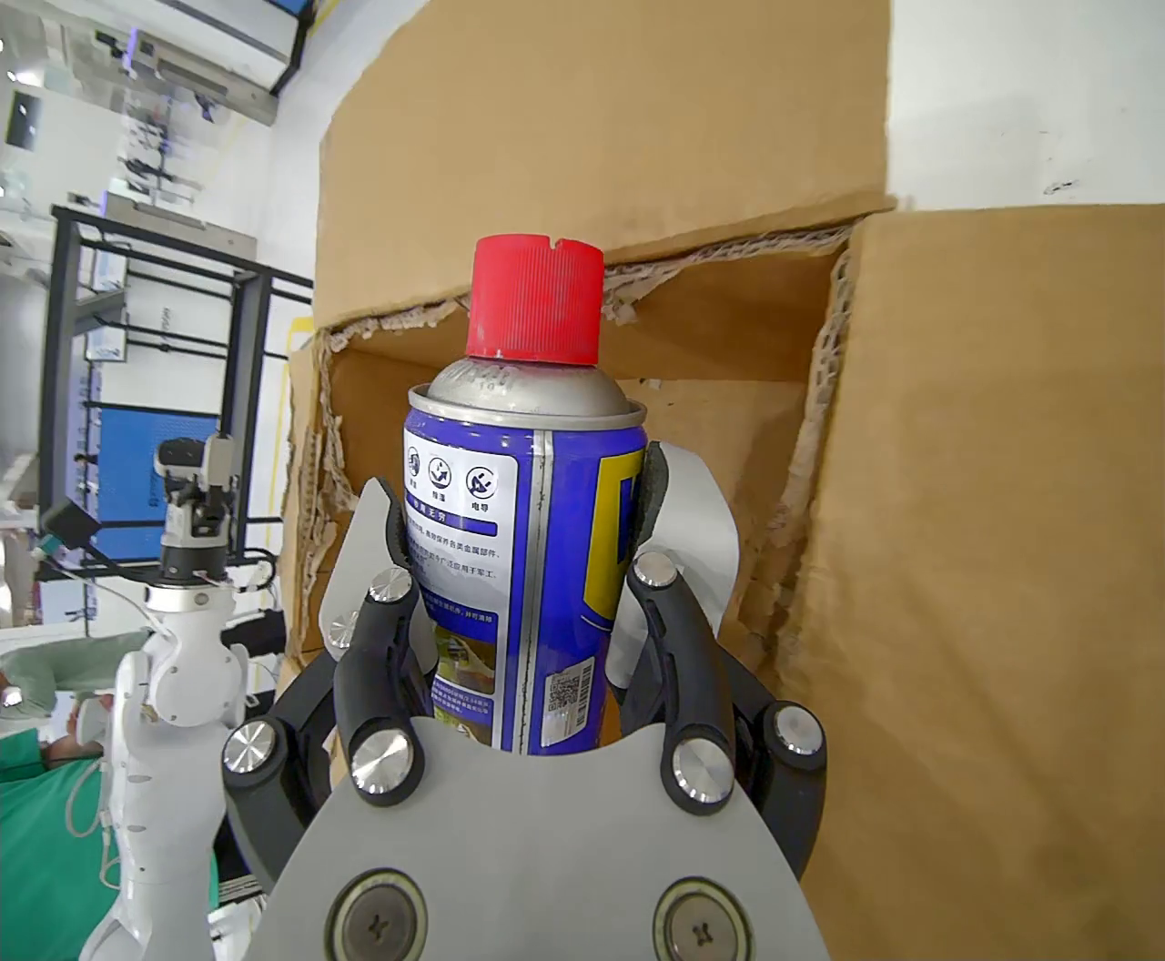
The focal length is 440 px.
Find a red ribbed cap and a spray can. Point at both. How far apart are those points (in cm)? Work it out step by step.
Red ribbed cap: at (535, 305), depth: about 9.6 cm
Spray can: at (523, 445), depth: about 9.0 cm
Gap in the image plane: about 3.1 cm
Depth gap = 9.6 - 9.0 = 0.6 cm
Total distance = sqrt(gap in the image plane^2 + depth gap^2) = sqrt(3.1^2 + 0.6^2) = 3.2 cm
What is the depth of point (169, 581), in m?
0.389
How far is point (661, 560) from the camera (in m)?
0.085
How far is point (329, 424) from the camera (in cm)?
27.5
